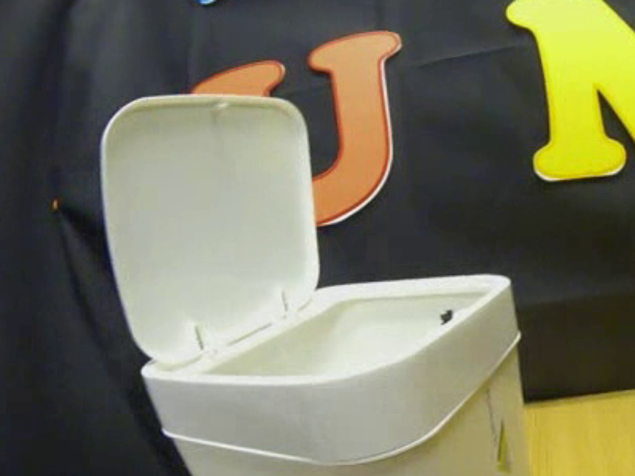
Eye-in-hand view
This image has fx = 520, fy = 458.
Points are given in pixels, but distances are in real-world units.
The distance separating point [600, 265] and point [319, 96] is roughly 439 millimeters.
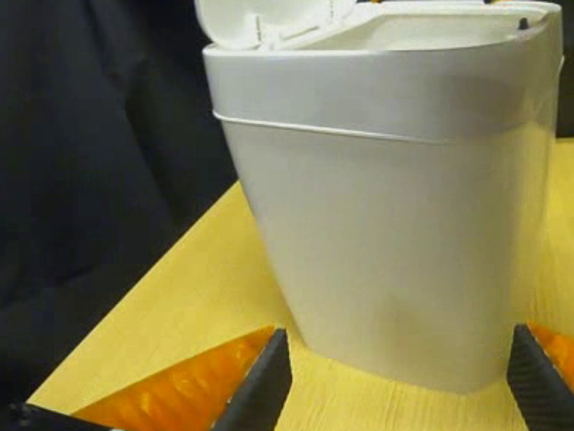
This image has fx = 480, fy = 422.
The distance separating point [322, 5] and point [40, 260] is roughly 695 millimeters.
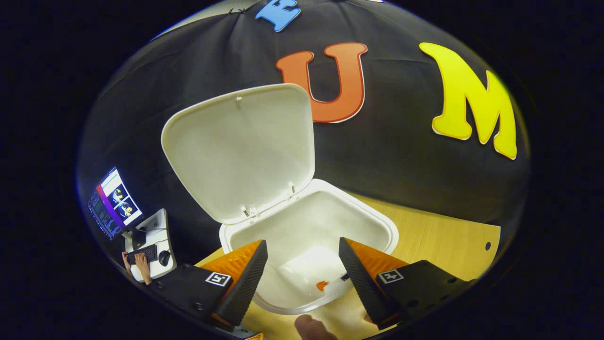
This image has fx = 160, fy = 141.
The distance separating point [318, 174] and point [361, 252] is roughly 533 millimeters.
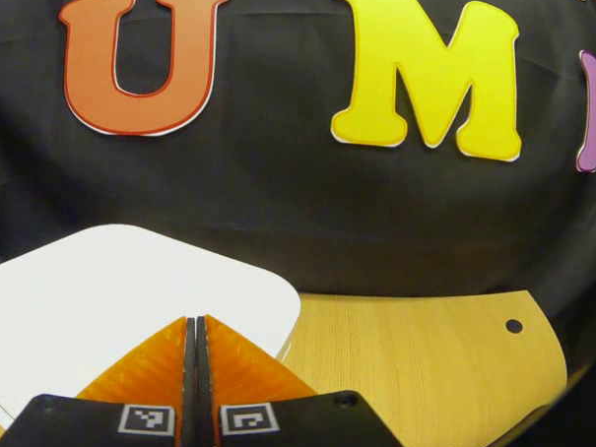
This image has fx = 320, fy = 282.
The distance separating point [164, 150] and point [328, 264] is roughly 336 millimeters.
